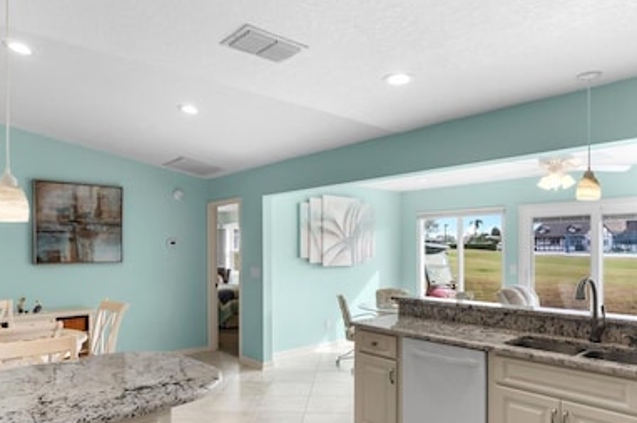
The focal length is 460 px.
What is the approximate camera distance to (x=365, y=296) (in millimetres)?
7052

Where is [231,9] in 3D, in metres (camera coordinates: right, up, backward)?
(-0.41, 0.95, -2.26)

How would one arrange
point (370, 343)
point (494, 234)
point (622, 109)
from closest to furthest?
point (622, 109)
point (370, 343)
point (494, 234)

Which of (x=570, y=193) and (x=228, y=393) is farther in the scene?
(x=570, y=193)

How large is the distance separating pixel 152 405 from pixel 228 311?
21.6 ft

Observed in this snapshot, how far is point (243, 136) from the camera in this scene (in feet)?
14.6

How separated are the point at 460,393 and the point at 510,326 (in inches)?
25.1

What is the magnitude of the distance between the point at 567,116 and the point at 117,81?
310cm

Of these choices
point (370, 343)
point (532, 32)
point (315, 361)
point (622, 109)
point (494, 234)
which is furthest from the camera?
point (494, 234)

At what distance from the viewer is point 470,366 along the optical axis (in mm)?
2610

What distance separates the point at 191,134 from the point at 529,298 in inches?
151

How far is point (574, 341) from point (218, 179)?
187 inches

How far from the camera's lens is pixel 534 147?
3.05 m

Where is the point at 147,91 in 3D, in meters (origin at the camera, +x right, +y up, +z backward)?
(-1.30, 0.90, -3.62)

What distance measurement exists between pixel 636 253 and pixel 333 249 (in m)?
3.84

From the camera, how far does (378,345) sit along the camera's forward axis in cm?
319

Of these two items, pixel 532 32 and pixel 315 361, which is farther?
pixel 315 361

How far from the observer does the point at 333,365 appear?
5.49m

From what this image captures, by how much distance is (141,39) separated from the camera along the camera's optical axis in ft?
8.78

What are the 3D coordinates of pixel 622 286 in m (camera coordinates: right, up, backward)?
(3.94, -0.99, -5.91)

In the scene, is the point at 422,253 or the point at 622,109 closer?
the point at 622,109

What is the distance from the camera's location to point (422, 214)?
300 inches

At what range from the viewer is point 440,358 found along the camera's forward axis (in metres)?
2.76
